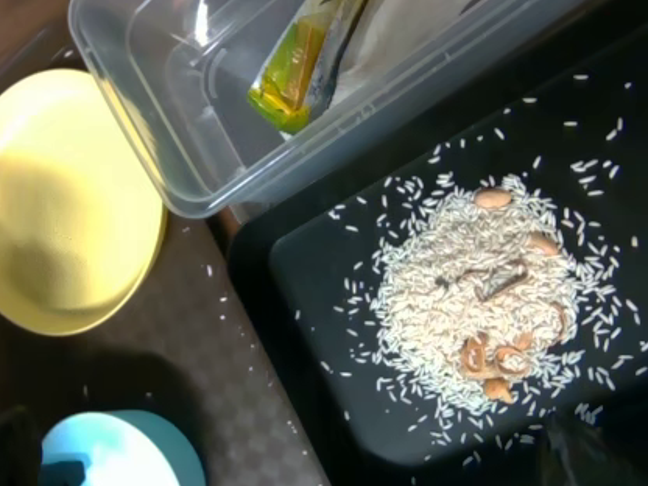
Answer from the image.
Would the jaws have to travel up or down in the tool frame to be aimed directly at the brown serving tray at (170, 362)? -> down
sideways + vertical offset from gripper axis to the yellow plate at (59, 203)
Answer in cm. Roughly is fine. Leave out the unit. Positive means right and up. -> (-17, -4)
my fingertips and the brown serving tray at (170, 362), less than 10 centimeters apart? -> Nope.
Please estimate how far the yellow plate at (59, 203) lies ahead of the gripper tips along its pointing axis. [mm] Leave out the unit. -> 285
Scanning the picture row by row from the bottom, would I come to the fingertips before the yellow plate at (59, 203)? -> Yep.
